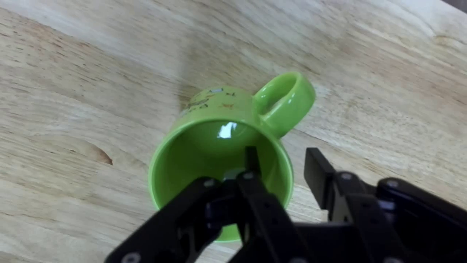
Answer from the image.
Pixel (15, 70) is 0.0 inches above the tabletop.
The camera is 9.1 inches above the tabletop.
